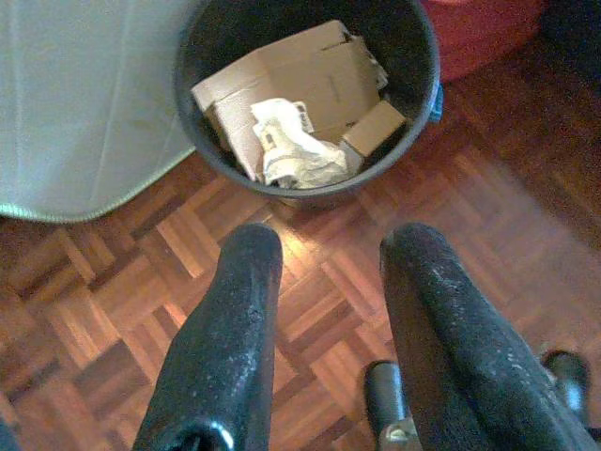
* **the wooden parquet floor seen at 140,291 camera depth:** 70 cm
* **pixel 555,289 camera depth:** 61 cm
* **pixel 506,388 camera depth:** 5 cm
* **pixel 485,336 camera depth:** 6 cm
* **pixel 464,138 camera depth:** 67 cm
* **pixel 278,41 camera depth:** 50 cm
